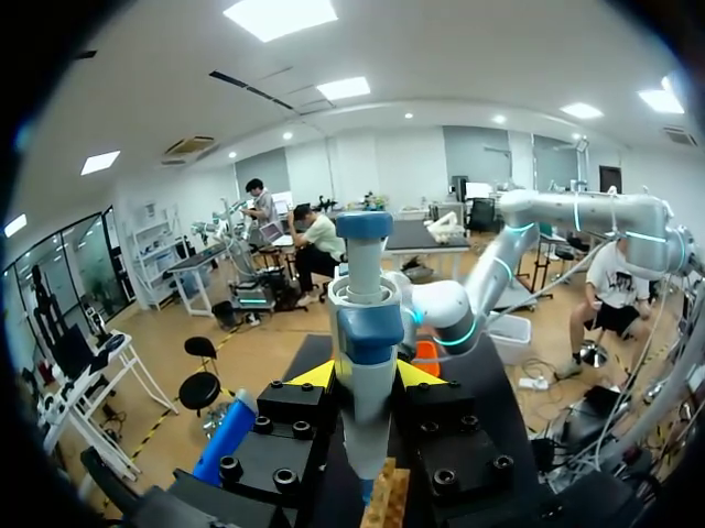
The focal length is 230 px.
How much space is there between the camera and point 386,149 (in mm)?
4618

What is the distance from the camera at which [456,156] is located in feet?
14.788

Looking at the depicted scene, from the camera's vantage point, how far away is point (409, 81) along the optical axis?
2209mm

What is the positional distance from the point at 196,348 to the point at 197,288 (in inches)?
118.07

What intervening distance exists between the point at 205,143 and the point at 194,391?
3844 millimetres

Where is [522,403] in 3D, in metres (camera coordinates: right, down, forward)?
(1.040, 0.840, 1.089)

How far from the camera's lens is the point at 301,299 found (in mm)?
2750

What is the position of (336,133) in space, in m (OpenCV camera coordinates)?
(-0.580, -3.083, 4.419)

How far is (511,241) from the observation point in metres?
0.527

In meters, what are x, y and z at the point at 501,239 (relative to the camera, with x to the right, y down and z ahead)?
(0.372, -0.095, 0.546)

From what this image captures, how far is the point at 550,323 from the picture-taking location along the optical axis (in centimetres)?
171.4

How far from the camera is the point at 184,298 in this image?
261.6cm

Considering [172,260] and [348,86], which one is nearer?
[348,86]

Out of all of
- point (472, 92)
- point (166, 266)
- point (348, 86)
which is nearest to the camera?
point (348, 86)

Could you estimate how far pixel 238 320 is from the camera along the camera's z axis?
2.498 m

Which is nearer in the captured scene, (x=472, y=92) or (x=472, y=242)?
(x=472, y=92)

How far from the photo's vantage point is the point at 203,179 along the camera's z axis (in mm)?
4313

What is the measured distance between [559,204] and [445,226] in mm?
1808

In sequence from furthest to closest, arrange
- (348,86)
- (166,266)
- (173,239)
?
(173,239) → (166,266) → (348,86)

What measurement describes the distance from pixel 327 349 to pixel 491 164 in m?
5.558

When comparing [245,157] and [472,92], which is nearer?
[472,92]

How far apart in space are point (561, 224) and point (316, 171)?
17.859 ft

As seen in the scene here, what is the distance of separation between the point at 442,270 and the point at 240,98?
3.418 metres
